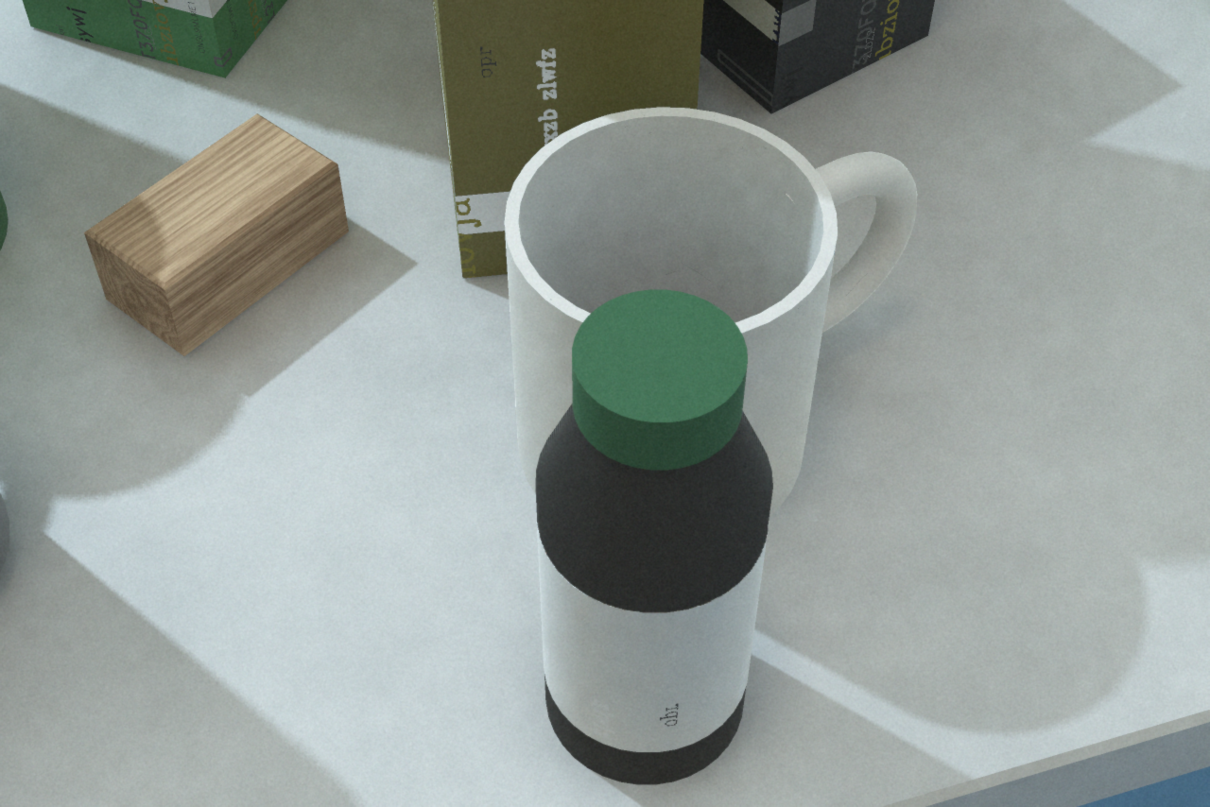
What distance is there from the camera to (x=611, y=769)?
361mm

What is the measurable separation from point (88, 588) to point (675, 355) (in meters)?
0.178

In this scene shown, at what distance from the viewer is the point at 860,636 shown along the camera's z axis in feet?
1.271

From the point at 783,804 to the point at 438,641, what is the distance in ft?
0.283

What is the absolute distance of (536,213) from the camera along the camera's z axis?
1.256 ft

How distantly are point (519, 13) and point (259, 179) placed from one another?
0.093 m

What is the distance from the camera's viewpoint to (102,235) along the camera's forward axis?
429 millimetres

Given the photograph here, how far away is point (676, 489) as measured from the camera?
0.959ft

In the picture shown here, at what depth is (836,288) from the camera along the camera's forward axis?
1.384 ft

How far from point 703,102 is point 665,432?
244mm

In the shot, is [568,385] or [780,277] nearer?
[568,385]

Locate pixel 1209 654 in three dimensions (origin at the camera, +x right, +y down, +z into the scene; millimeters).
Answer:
(138, 57, 385)

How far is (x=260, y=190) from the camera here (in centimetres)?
44.0

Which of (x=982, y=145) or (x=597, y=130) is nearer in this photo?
(x=597, y=130)

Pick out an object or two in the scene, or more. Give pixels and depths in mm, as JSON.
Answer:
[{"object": "block", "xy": [218, 232], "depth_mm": 430}]

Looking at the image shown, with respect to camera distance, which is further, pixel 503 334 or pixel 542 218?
pixel 503 334

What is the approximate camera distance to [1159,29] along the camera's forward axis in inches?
20.71

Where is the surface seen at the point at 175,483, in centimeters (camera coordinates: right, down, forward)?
(-10.5, 2.0, 41.4)
